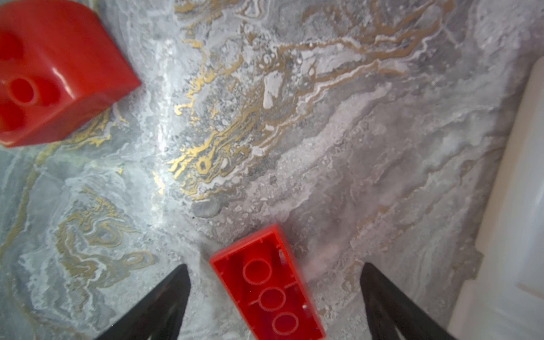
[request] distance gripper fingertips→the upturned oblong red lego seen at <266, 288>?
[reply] 7 mm
